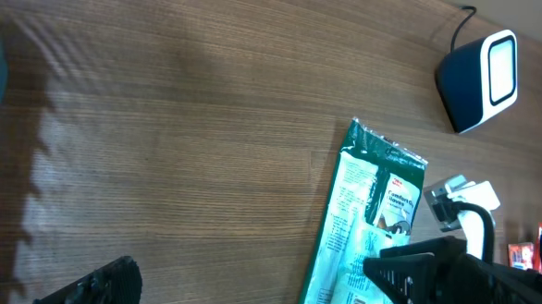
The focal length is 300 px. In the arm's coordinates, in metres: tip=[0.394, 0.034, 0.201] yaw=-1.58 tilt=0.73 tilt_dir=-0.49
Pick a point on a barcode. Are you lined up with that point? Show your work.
Barcode: at (358, 303)
Where the gripper would land if it went straight down: (209, 237)
Offset right in the image: about 0.157 m
Offset up in the image: about -0.071 m
Image right, in the arm's axes = (cos(yaw), sin(yaw)) = (cos(-1.58), sin(-1.58)) = (-0.009, -1.000)
Image up, in the arm's axes = (-sin(yaw), cos(yaw)) = (1.000, -0.009)
Move = offset right * image right + offset up * image up = 0.157 * (-0.009, -1.000) + (-0.071) * (1.000, -0.009) = (-0.072, -0.156) m
Goal = tip + move = (0.394, 0.034) + (-0.072, -0.156) = (0.322, -0.122) m
Distance to move = sqrt((-0.072)^2 + (-0.156)^2) = 0.172 m
Lined up (within 0.02 m)? 0.172 >= 0.02, so no
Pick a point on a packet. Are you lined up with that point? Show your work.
Packet: at (373, 161)
Where the gripper would land if it went straight down: (209, 237)
Offset right in the image: about 0.188 m
Offset up in the image: about 0.091 m
Image right, in the arm's axes = (cos(yaw), sin(yaw)) = (cos(-1.58), sin(-1.58)) = (-0.009, -1.000)
Image up, in the arm's axes = (-sin(yaw), cos(yaw)) = (1.000, -0.009)
Move = offset right * image right + offset up * image up = 0.188 * (-0.009, -1.000) + 0.091 * (1.000, -0.009) = (0.089, -0.189) m
Goal = tip + move = (0.394, 0.034) + (0.089, -0.189) = (0.483, -0.155) m
Distance to move = sqrt(0.089^2 + (-0.189)^2) = 0.209 m
Lined up (within 0.02 m)? 0.209 >= 0.02, so no
